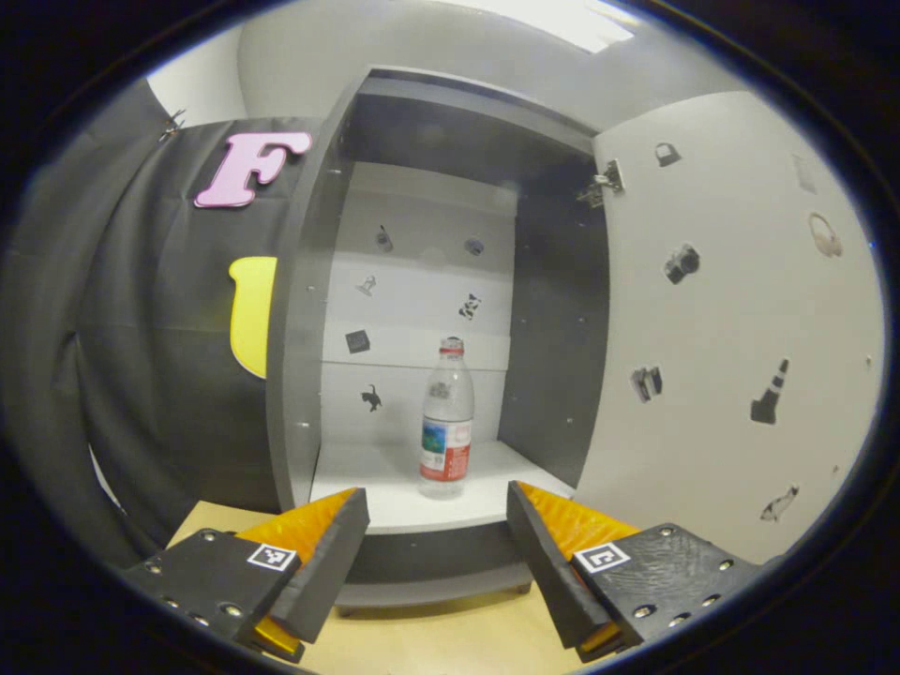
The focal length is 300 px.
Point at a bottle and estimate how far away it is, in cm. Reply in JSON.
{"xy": [450, 382], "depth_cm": 33.8}
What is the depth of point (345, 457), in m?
0.455
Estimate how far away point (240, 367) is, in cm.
56.8
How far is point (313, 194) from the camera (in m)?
0.209
